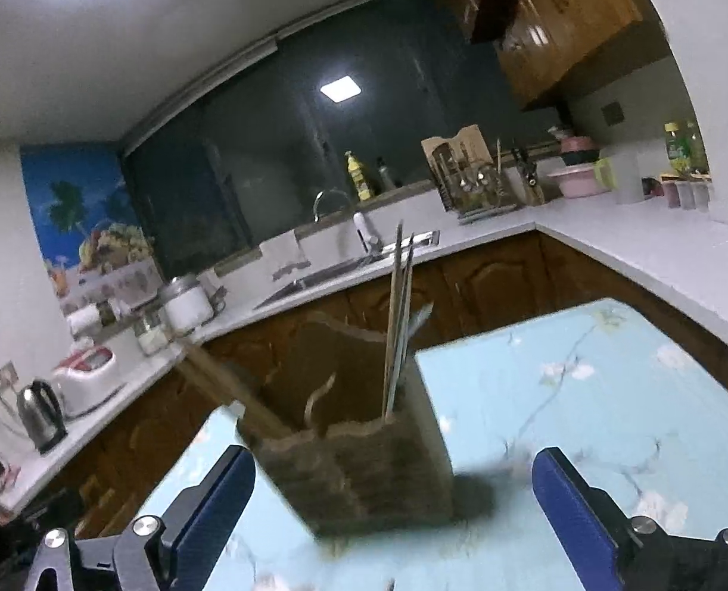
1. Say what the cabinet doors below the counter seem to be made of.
Brown wood
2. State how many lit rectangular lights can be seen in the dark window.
There is one lit rectangular light visible in the window.
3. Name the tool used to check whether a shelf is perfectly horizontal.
A spirit level
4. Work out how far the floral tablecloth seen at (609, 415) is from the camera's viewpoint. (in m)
0.29m
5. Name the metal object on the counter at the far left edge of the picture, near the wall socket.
An electric kettle
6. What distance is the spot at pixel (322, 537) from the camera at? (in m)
0.29m
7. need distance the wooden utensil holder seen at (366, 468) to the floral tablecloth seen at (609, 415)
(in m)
0.24m
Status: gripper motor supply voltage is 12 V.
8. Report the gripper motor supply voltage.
The gripper motor supply voltage is 12 V.
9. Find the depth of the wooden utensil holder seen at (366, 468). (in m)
0.26m
